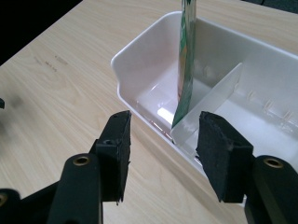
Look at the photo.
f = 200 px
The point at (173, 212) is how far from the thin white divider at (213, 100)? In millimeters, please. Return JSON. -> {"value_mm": 147}
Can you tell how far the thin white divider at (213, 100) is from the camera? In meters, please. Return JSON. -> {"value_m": 0.26}
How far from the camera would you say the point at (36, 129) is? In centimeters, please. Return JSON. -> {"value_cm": 36}
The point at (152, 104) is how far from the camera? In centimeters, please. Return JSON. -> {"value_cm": 32}
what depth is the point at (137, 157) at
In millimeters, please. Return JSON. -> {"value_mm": 288}
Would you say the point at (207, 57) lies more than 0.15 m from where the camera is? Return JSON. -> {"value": true}
